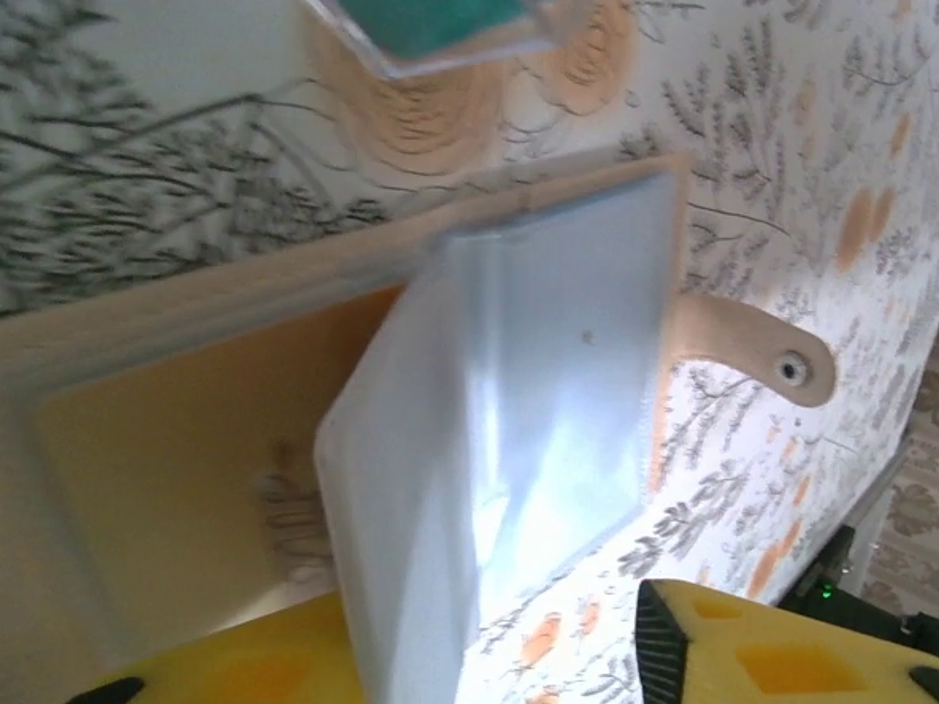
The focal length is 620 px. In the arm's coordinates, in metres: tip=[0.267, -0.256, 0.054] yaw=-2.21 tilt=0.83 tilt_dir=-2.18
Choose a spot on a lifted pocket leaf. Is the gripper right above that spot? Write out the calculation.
Lifted pocket leaf: at (476, 460)
Going straight down, the gripper lands at: (369, 503)
Offset right in the picture: about 0.020 m
Offset up in the picture: about 0.004 m
Picture right, in the arm's axes = (cos(yaw), sin(yaw)) = (cos(-2.21), sin(-2.21)) = (-0.597, -0.803)
Picture up, in the arm's axes = (-sin(yaw), cos(yaw)) = (0.803, -0.597)
Move = offset right * picture right + offset up * picture up = 0.020 * (-0.597, -0.803) + 0.004 * (0.803, -0.597) = (-0.009, -0.018) m
Goal = tip + move = (0.267, -0.256) + (-0.009, -0.018) = (0.258, -0.274) m
Length of the move = sqrt((-0.009)^2 + (-0.018)^2) = 0.02012 m
Lined up (within 0.02 m)? 0.02012 >= 0.02, so no
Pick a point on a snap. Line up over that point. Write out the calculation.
Snap: at (792, 370)
Going straight down, the gripper lands at: (369, 503)
Offset right in the picture: about 0.109 m
Offset up in the picture: about 0.003 m
Picture right, in the arm's axes = (cos(yaw), sin(yaw)) = (cos(-2.21), sin(-2.21)) = (-0.597, -0.803)
Picture up, in the arm's axes = (-sin(yaw), cos(yaw)) = (0.803, -0.597)
Move = offset right * picture right + offset up * picture up = 0.109 * (-0.597, -0.803) + 0.003 * (0.803, -0.597) = (-0.063, -0.089) m
Goal = tip + move = (0.267, -0.256) + (-0.063, -0.089) = (0.204, -0.345) m
Length of the move = sqrt((-0.063)^2 + (-0.089)^2) = 0.109 m
Lined up to begin with (within 0.02 m)? 0.109 >= 0.02, so no
